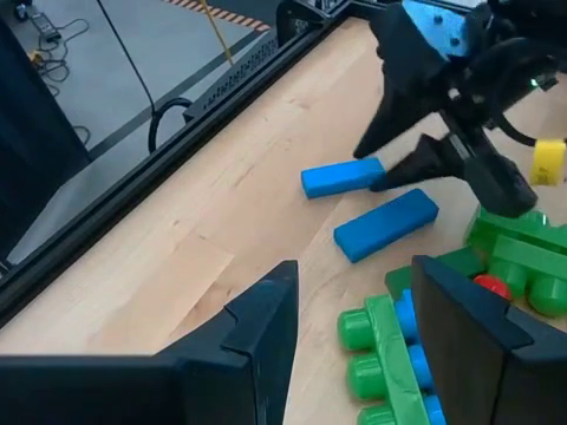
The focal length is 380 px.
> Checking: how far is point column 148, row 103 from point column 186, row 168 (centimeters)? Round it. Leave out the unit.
171
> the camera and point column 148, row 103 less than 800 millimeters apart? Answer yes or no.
No
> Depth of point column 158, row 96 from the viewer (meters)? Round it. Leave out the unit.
1.97
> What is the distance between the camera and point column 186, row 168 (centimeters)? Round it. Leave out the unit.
39
